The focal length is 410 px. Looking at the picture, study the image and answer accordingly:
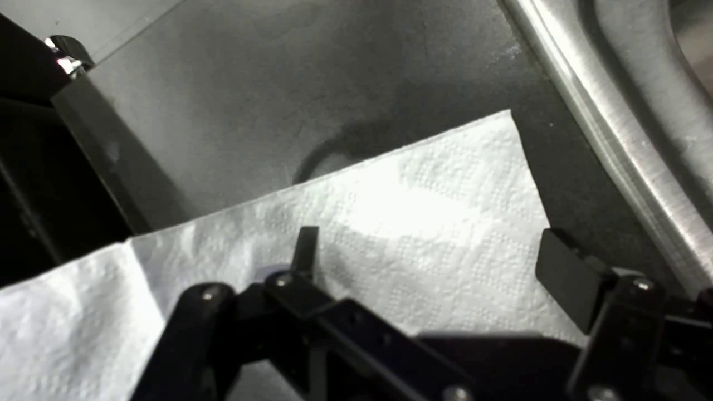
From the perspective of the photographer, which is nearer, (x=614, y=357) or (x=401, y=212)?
(x=614, y=357)

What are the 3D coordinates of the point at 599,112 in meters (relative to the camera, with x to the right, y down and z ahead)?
(0.093, -0.034, 0.158)

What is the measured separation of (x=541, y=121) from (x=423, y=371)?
0.412ft

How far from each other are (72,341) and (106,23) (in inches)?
50.93

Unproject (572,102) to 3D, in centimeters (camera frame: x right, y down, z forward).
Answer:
(8.5, -3.8, 16.0)

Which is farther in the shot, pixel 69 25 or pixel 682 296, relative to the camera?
pixel 69 25

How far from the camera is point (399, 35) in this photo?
0.169 m

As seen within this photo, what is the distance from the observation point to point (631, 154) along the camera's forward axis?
15.7cm

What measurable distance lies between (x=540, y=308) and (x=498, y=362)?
0.089m

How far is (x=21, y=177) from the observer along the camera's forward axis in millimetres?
159

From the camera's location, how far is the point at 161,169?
18.5 cm

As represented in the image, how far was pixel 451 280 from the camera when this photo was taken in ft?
0.555

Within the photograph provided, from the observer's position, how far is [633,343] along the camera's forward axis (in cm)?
8.6

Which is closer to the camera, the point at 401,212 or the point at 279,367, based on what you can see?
the point at 279,367

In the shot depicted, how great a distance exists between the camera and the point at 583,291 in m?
0.133

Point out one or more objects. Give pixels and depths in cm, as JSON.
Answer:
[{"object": "white paper towel", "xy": [424, 288], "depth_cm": 17.0}]

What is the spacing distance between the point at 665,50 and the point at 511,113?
60 mm

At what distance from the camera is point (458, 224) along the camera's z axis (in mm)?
168
